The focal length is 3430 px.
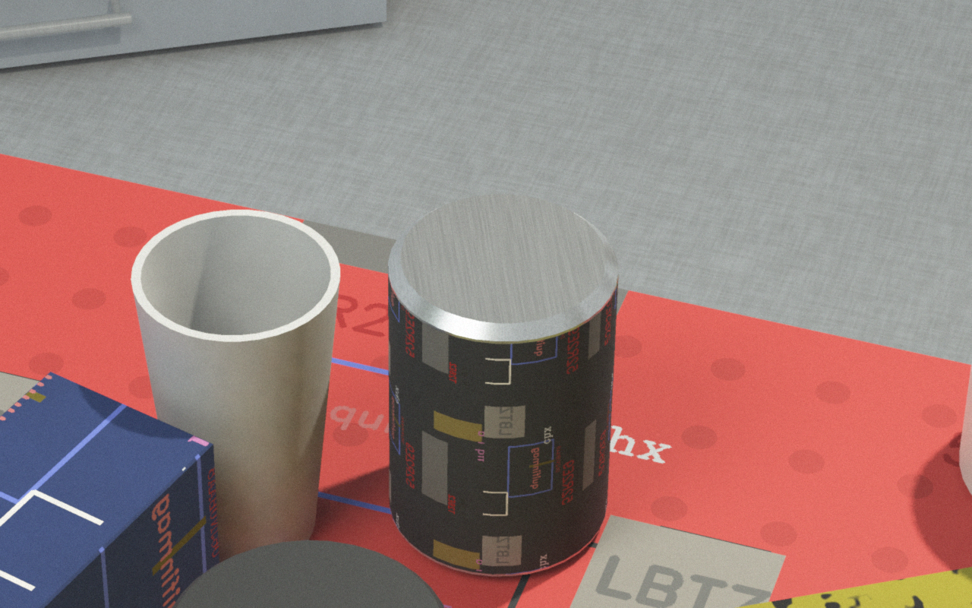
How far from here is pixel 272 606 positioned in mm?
936

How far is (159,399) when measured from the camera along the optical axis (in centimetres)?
110.6

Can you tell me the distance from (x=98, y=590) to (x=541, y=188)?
176.5cm

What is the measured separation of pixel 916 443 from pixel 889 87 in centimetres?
174.0

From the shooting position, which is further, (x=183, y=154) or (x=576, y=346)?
(x=183, y=154)

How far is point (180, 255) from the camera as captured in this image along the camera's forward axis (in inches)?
43.93

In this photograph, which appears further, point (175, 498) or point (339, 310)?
point (339, 310)

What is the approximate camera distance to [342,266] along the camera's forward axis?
1.267 meters

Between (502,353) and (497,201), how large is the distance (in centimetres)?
6.7

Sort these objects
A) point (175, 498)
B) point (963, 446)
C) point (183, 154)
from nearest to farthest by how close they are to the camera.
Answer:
point (175, 498) < point (963, 446) < point (183, 154)

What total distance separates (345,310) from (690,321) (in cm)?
12.6

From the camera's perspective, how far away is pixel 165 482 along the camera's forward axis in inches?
41.85

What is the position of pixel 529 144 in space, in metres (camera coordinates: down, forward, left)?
(-0.132, 2.841, -0.036)

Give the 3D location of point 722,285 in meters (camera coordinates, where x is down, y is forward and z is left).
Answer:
(-0.015, 2.702, -0.186)

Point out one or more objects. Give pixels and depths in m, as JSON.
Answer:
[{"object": "can", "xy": [500, 383], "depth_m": 1.082}]

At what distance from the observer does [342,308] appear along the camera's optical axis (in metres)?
1.249

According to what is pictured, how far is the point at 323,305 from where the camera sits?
1081 millimetres

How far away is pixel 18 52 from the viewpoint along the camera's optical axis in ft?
9.463
